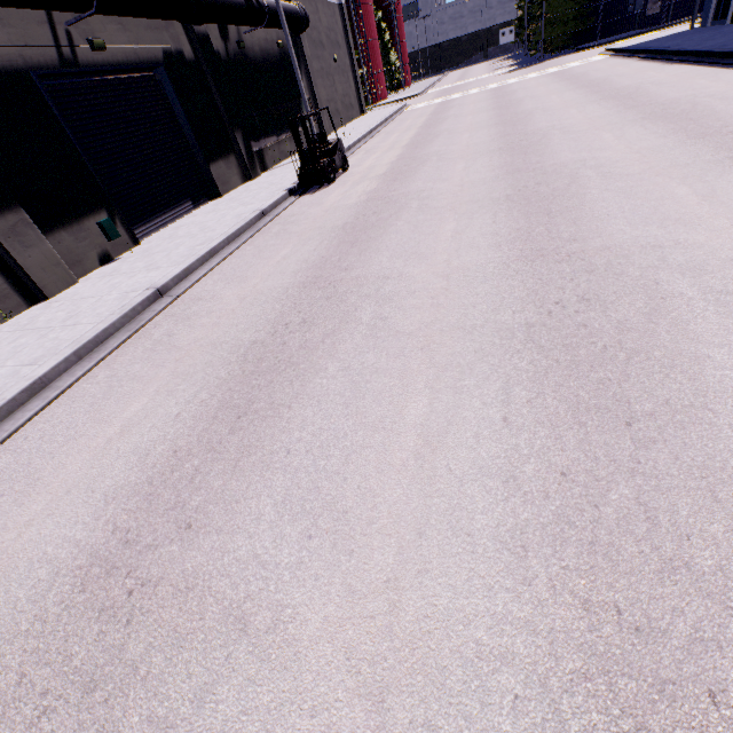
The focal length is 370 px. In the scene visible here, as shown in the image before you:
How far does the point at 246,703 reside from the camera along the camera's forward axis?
212 cm

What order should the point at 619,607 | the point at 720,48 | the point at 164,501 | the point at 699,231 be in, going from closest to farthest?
the point at 619,607 < the point at 164,501 < the point at 699,231 < the point at 720,48

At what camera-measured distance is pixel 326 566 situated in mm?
2625

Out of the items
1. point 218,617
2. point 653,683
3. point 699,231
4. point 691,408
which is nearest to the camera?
point 653,683

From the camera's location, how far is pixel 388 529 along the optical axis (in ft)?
8.95

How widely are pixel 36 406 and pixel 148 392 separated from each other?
1.87m

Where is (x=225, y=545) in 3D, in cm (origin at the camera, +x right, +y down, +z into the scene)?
(-114, 144, 295)

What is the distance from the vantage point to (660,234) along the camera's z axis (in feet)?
16.8

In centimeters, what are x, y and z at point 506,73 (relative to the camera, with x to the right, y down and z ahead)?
(1335, -2785, 3488)

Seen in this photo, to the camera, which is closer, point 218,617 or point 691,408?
point 218,617

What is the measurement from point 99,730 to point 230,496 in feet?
5.08

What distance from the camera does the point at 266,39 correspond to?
19.0 meters

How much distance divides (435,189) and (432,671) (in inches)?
392

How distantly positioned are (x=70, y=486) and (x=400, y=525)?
364 centimetres

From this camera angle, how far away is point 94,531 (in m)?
3.37

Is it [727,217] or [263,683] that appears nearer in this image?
[263,683]

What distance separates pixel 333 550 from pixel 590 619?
163cm

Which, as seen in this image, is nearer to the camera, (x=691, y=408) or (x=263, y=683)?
(x=263, y=683)

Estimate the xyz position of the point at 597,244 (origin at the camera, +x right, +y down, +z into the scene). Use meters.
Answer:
(3.35, -1.77, 5.31)

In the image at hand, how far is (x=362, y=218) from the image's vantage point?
9.13m

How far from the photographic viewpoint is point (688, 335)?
3529 mm

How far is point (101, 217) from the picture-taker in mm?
10633

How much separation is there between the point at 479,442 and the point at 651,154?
28.2 ft
